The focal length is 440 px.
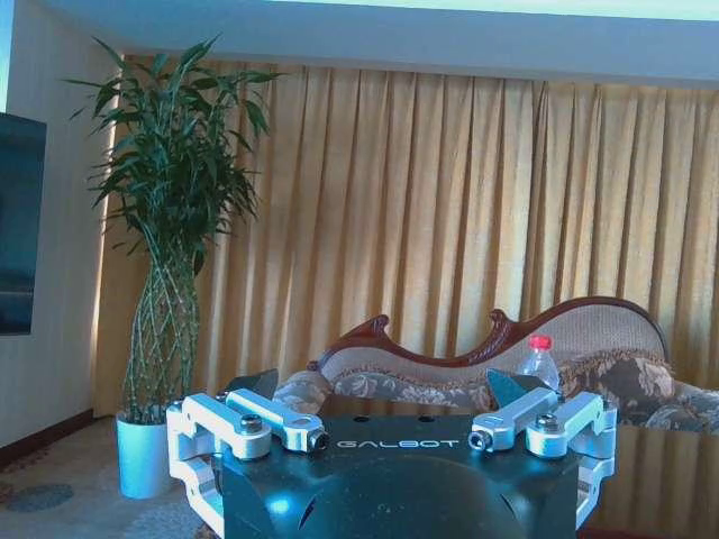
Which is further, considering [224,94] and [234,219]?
[234,219]

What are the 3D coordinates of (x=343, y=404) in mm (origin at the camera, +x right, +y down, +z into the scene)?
(-40, 281, 956)

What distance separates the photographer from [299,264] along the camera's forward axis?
108.97 inches

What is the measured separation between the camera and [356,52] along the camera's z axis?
2.428 meters

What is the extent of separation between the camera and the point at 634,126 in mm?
2677

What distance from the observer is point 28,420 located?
2.327 m

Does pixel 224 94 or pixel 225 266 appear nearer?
pixel 224 94

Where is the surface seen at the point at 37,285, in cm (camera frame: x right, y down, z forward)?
(-170.4, 5.7, 231.0)

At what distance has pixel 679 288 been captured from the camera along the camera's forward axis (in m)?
2.653

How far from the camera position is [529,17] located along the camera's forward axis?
192.2cm

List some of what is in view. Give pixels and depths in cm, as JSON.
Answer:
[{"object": "bottle", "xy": [539, 362], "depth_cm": 69.5}]

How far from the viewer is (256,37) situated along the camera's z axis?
2.354m

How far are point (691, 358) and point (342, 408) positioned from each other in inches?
103.96

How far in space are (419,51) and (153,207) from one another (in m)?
1.574

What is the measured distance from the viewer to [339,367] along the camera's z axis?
2.082 m

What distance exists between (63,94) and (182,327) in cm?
146.2

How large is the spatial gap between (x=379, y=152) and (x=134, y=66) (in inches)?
63.74

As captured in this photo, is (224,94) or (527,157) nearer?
(224,94)
